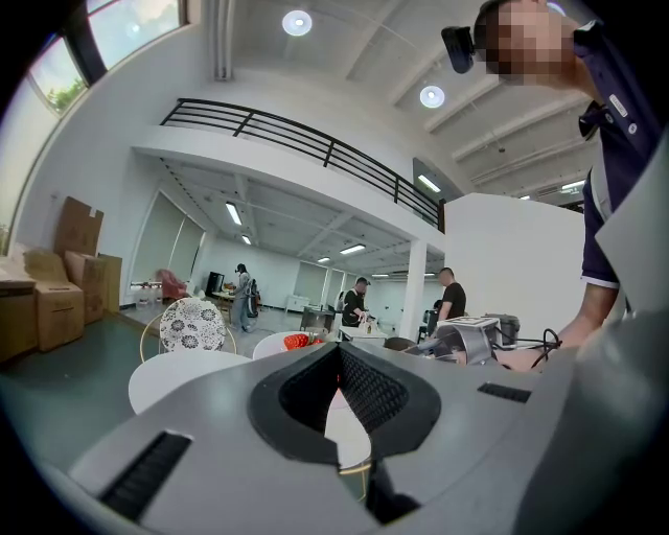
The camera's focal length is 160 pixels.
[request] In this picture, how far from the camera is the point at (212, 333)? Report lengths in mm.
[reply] Looks like 777 millimetres.
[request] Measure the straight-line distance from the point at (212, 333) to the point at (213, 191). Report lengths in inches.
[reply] Straight line: 125.5 inches.
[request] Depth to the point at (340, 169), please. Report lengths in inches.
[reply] It's roughly 94.6 inches from the lens.
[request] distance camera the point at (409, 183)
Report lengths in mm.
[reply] The point at (409, 183) sits about 3021 millimetres away.
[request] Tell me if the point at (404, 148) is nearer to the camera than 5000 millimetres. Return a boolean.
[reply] true
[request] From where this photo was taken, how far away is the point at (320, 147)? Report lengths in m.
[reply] 2.255 metres or so.
